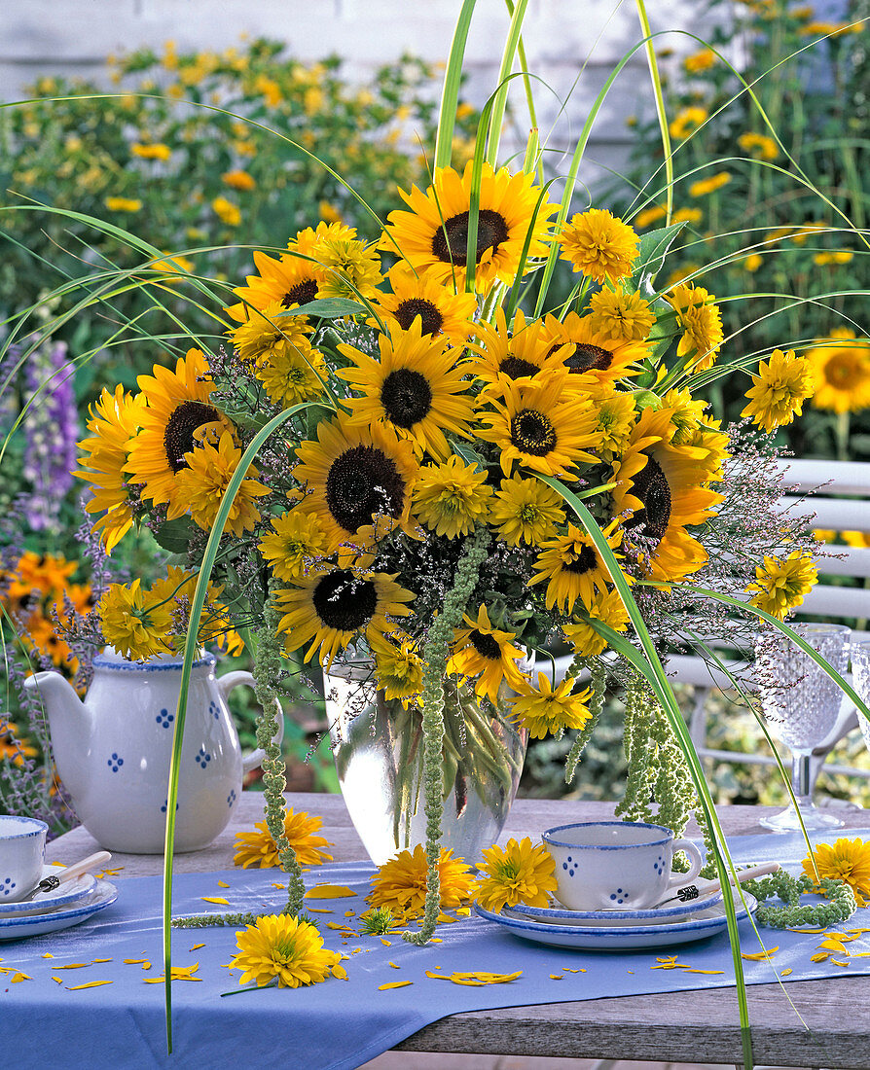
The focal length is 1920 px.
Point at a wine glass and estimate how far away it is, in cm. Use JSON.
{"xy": [801, 709], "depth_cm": 160.2}
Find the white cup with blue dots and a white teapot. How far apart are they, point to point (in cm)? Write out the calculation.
White cup with blue dots: pixel (616, 864), depth: about 130.2 cm
White teapot: pixel (140, 750), depth: about 149.8 cm
Offset in the image plane: about 35.8 cm
Depth offset = 149.8 - 130.2 = 19.6 cm
Distance = sqrt(offset in the image plane^2 + depth offset^2) = sqrt(35.8^2 + 19.6^2) = 40.8 cm
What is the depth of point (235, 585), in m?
1.35
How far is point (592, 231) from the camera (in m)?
1.30
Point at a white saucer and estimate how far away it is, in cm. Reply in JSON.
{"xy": [618, 934], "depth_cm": 127.1}
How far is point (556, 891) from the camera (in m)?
1.32
